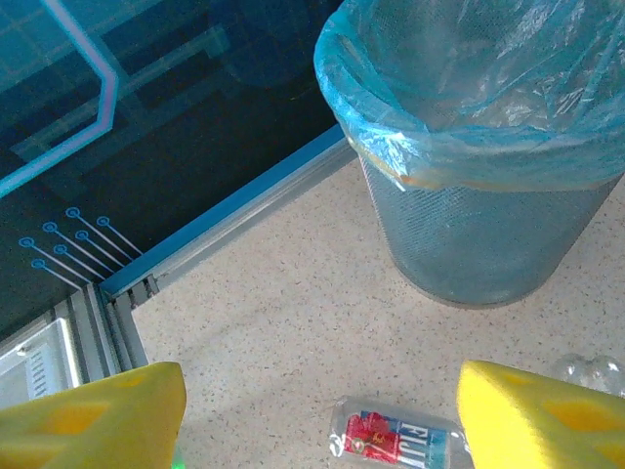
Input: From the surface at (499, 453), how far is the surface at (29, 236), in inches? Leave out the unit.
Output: 24.7
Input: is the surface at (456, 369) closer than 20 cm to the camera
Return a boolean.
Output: False
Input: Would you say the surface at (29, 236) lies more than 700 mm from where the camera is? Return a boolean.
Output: False
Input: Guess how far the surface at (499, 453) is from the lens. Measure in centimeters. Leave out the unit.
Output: 7.4
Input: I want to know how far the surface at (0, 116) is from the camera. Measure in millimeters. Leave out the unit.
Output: 423
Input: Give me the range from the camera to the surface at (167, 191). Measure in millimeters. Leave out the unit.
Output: 601
